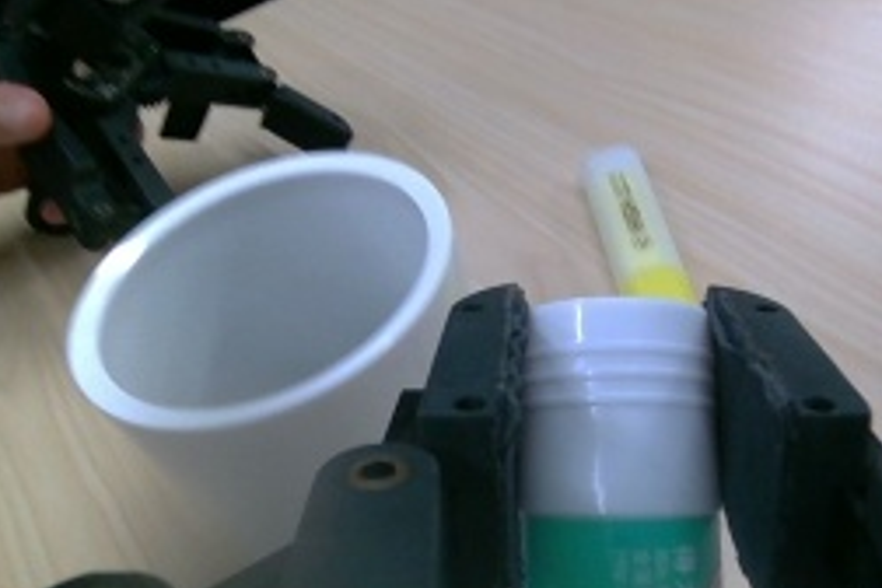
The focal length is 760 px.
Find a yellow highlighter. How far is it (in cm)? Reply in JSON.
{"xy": [638, 246], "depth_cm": 27.5}
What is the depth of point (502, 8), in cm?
46.4
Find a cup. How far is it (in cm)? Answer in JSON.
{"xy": [257, 320], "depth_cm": 21.1}
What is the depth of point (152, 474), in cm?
25.3
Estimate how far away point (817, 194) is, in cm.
30.0
